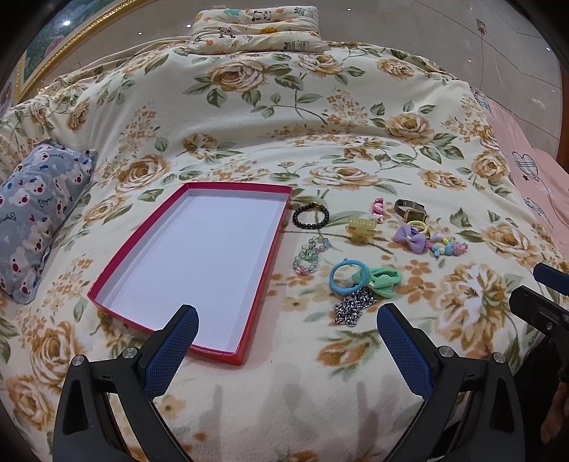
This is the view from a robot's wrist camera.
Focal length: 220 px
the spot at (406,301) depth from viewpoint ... 19.5 cm.
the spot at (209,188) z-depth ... 39.0 cm.
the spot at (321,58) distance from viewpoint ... 51.3 cm.
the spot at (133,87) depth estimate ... 41.6 cm.
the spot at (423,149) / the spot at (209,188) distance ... 66.0 cm.
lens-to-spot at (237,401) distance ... 13.5 cm.
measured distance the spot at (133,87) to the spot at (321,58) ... 60.5 cm.
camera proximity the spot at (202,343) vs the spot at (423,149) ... The spot at (202,343).
